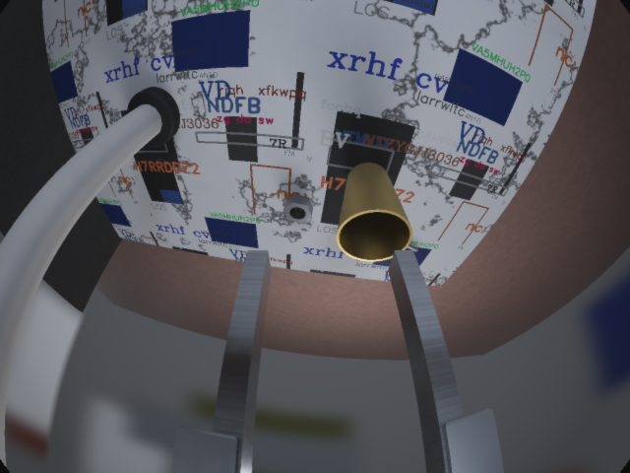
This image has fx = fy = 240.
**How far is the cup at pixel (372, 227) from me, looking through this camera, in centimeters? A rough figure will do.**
The cup at pixel (372, 227) sits about 31 centimeters away.

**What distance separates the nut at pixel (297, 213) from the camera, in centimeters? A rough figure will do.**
Around 38 centimeters.

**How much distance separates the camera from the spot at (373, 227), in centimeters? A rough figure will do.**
Close to 31 centimeters.

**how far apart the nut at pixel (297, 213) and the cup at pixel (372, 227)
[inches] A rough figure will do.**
Around 5 inches, point to point.

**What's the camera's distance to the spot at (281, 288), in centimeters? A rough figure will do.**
That's 229 centimeters.

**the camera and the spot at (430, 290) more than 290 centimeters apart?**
No

